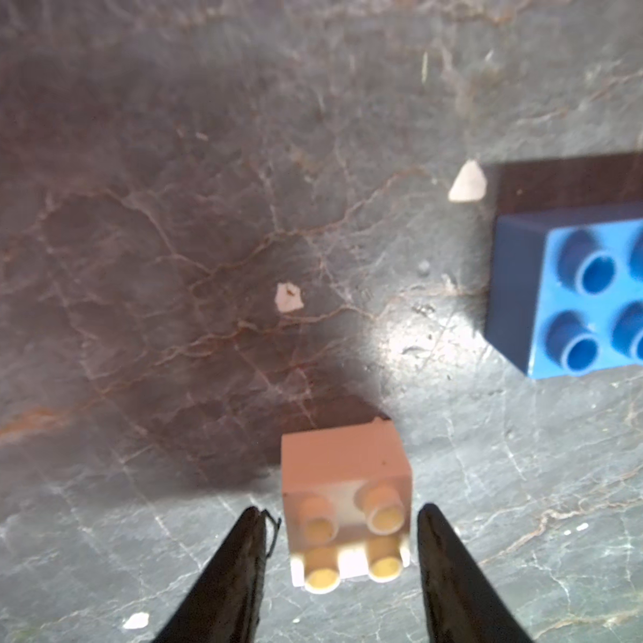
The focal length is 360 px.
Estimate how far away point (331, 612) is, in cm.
13.1
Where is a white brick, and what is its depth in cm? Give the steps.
Pixel: (344, 490)
Endpoints: (284, 513), (412, 499)
Size in pixels = sqrt((412 - 284)**2 + (513 - 499)**2) = 129 px
Physical size ~ 3.1 cm
Depth = focal length * physical size / size in pixels = 360 * 3.1 / 129 = 8.7 cm
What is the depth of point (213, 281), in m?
0.082
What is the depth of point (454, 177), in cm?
8.2
